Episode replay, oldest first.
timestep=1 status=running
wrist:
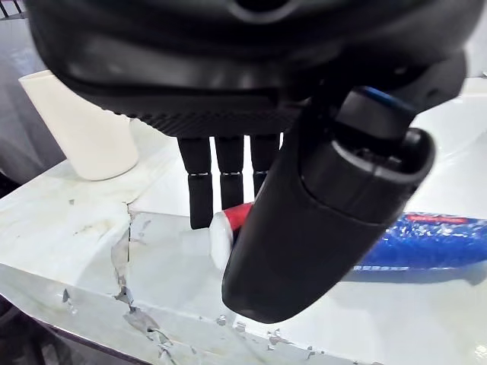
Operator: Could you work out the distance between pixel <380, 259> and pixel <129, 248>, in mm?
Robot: 189 mm
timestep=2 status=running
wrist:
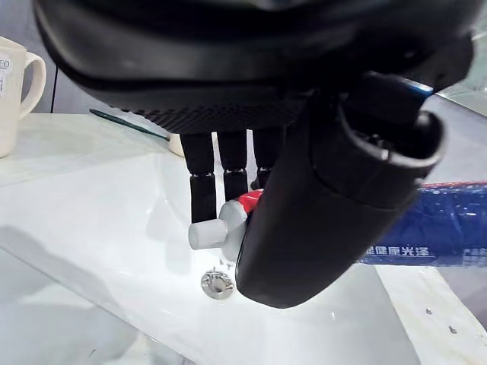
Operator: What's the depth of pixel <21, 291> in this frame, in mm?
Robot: 168 mm
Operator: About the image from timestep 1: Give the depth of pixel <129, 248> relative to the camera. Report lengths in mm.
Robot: 194 mm
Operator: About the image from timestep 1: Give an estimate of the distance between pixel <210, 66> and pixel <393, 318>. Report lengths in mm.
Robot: 170 mm
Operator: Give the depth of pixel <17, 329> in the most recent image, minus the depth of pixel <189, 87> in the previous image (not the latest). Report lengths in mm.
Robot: 90 mm
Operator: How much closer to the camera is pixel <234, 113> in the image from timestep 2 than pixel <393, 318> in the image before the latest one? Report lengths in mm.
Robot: 70 mm
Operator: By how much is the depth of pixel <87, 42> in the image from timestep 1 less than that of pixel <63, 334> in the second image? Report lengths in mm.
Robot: 111 mm
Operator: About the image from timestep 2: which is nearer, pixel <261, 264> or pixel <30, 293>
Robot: Pixel <261, 264>
